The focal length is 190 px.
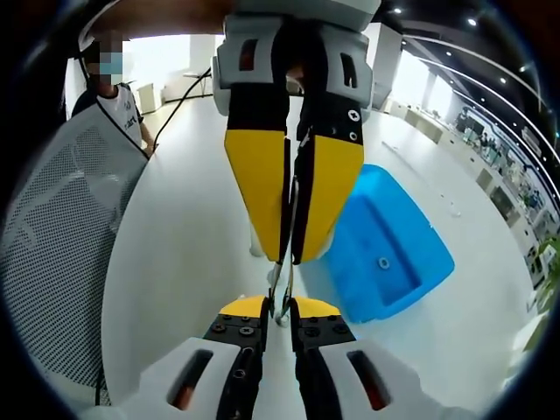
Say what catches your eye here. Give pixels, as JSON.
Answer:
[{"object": "tweezers", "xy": [276, 278]}]

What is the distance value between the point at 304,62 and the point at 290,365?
19.9 centimetres

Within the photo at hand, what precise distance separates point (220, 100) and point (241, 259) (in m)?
0.139

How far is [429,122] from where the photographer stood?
6.586 feet

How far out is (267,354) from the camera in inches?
4.39

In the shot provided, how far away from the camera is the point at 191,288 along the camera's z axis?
140 millimetres

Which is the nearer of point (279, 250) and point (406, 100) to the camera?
point (279, 250)

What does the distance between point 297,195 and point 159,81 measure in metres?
4.781

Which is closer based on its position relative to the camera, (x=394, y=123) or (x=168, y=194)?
(x=168, y=194)

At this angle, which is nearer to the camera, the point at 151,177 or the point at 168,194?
the point at 168,194

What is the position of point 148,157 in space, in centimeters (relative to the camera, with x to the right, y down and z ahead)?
(-25.8, -11.0, 27.8)

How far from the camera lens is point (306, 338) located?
6.4 centimetres

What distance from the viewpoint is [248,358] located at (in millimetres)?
49

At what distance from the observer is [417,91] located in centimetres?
275.7

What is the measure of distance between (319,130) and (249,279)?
13.6cm

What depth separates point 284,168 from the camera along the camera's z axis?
0.060 metres

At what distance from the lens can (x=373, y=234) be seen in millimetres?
204

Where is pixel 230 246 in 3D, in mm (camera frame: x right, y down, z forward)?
(-51, 32, 177)
